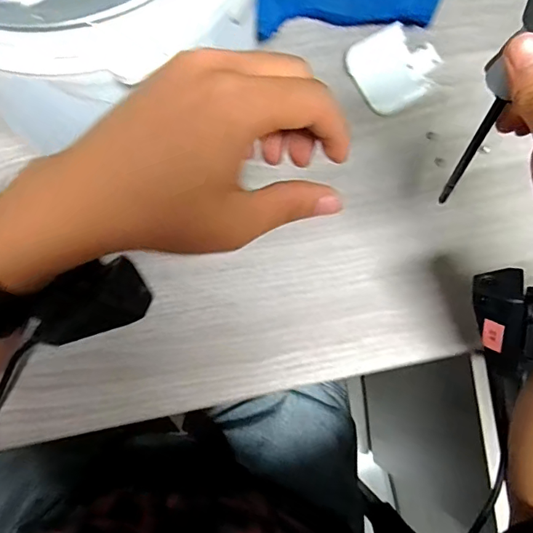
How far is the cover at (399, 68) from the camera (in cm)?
41.7
